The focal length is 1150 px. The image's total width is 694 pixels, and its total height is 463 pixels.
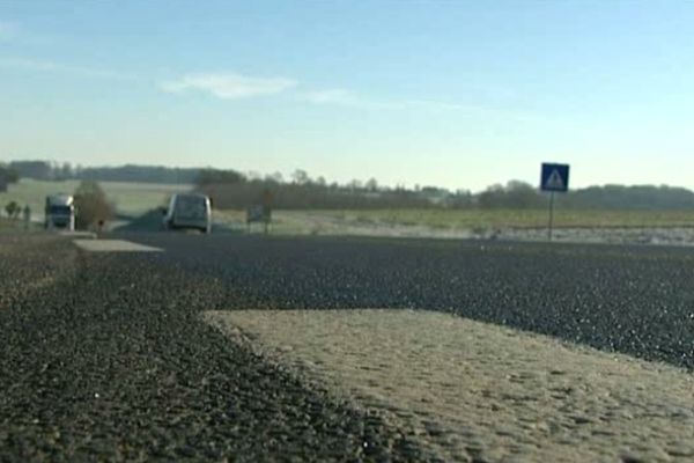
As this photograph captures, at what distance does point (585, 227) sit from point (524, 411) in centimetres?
6993

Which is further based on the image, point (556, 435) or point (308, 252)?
point (308, 252)

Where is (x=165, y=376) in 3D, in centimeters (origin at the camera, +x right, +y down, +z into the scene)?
(-159, 128, 1016)

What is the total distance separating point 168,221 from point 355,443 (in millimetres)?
66131

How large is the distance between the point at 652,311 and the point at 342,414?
10.1 m

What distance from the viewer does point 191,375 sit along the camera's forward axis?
10281 millimetres

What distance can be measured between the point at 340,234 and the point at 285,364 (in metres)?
55.3

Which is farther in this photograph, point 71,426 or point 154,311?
point 154,311

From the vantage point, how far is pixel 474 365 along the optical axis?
11.0 meters

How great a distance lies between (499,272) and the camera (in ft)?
88.6

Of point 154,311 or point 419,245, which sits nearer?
point 154,311

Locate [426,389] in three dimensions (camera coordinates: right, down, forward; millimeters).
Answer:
(654, 1303, 9531)

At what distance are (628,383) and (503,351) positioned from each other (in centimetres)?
225

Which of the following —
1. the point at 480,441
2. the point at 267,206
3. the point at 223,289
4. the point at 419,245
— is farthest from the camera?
the point at 267,206

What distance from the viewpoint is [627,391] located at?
31.3 ft

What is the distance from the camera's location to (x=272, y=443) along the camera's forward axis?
7.54 meters

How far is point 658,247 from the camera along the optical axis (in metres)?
47.3

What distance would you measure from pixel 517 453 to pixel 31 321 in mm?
8935

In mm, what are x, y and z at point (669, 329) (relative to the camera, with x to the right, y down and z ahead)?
(4147, 1258, 14867)

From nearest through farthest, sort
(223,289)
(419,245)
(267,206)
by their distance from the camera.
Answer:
(223,289)
(419,245)
(267,206)

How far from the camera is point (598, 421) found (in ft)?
26.9

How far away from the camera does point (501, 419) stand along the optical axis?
824cm

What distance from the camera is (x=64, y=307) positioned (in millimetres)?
16438
